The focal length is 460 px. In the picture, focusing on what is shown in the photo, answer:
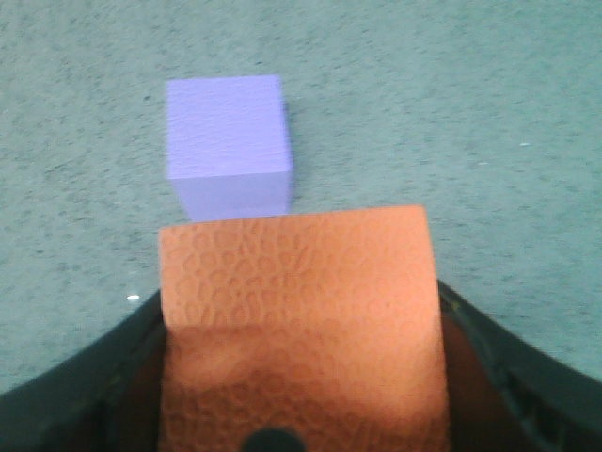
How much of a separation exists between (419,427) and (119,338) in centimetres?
6.0

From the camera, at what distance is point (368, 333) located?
9.4 centimetres

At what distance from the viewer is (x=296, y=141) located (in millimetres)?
304

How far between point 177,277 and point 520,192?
0.261 meters

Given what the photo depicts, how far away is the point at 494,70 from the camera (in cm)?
33.5

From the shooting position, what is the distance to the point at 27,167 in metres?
0.289

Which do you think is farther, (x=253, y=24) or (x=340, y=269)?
(x=253, y=24)

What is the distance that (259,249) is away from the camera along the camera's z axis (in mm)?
97

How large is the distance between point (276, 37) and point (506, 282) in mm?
228

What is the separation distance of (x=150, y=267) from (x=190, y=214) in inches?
1.52

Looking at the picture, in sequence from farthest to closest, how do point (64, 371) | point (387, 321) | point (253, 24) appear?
point (253, 24), point (387, 321), point (64, 371)

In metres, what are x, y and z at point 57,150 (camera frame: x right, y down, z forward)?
(-0.155, -0.035, 0.295)

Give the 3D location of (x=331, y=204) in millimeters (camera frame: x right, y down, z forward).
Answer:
(19, 0, 287)

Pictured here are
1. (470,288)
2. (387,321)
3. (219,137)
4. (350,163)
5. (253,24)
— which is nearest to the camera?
(387,321)

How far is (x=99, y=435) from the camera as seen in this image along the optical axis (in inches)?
2.67

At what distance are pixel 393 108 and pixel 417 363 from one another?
24.9 cm

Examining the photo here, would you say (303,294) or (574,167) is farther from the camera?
(574,167)

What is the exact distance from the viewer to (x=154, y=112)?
1.014ft

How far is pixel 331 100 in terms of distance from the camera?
319 mm

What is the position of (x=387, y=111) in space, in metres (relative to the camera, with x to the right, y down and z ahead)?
(0.058, -0.064, 0.317)

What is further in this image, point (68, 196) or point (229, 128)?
point (68, 196)

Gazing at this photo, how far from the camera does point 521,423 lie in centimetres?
7.1

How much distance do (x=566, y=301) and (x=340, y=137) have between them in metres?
0.167
